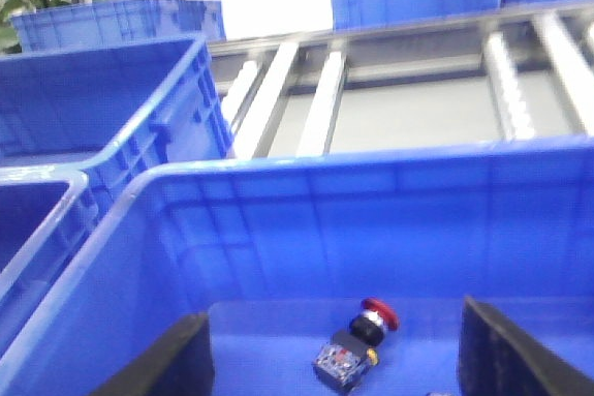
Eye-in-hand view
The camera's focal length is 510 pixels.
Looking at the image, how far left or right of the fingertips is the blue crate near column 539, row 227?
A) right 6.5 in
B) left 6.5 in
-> A
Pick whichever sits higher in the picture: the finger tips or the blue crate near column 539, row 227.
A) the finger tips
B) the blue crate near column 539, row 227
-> B
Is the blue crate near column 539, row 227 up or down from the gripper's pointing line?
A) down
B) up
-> A
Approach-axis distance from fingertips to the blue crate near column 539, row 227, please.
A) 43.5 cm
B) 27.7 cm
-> B
